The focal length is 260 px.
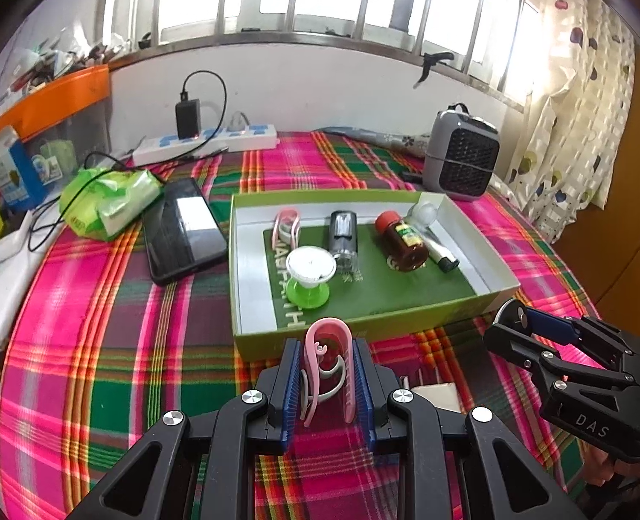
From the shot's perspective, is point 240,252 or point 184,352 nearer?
point 184,352

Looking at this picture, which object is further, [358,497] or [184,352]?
[184,352]

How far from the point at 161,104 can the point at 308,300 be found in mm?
533

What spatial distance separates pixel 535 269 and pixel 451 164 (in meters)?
0.187

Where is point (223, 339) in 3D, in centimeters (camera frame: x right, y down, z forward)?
(-6.6, 5.3, 16.5)

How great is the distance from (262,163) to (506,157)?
2.273 ft

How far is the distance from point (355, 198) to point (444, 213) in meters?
0.116

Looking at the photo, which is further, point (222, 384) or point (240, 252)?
point (240, 252)

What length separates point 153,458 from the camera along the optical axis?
0.147 feet

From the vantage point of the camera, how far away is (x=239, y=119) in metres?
0.406

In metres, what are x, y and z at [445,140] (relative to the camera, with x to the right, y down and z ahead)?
(0.166, -0.162, 0.298)

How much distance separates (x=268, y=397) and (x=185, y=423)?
0.093 ft

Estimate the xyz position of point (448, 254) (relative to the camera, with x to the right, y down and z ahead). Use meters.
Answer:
(0.128, -0.007, 0.240)

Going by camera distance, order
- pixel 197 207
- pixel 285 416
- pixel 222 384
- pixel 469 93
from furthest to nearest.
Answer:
pixel 469 93 > pixel 197 207 > pixel 222 384 > pixel 285 416

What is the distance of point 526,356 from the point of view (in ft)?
0.345

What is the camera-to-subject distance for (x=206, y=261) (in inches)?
8.06

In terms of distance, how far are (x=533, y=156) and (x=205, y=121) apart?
2.478 feet

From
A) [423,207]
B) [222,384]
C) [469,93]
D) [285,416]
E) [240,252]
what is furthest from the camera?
[469,93]

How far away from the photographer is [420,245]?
212mm

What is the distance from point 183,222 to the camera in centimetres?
23.5

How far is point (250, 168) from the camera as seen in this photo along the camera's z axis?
34.3 centimetres

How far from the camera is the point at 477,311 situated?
0.195 m

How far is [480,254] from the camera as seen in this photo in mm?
240
